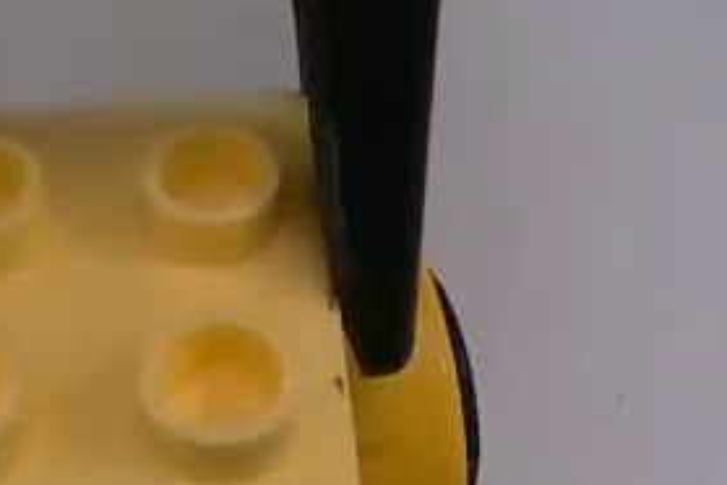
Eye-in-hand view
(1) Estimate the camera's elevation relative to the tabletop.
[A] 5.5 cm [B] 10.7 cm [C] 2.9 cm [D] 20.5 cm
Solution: B
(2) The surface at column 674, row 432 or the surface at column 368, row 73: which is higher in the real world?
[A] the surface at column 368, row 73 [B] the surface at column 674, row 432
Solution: A
